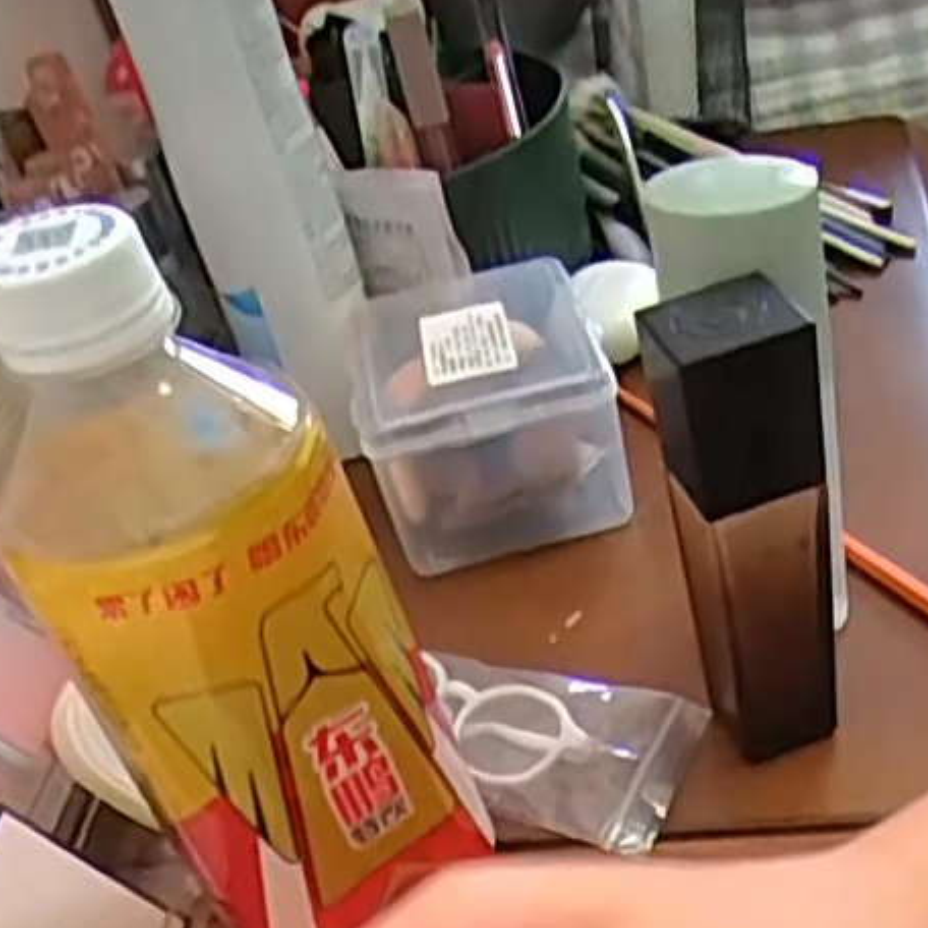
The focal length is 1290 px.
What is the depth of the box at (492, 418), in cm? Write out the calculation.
Opposite edges: (453, 280), (523, 552)
Physical span ≈ 10.1 cm
Span in pixels = √((523 − 453)² + (552 − 280)²) = 281 px
Depth = focal length × physical span ÷ span in pixels = 1290 × 10.1 ÷ 281 = 46.4 cm
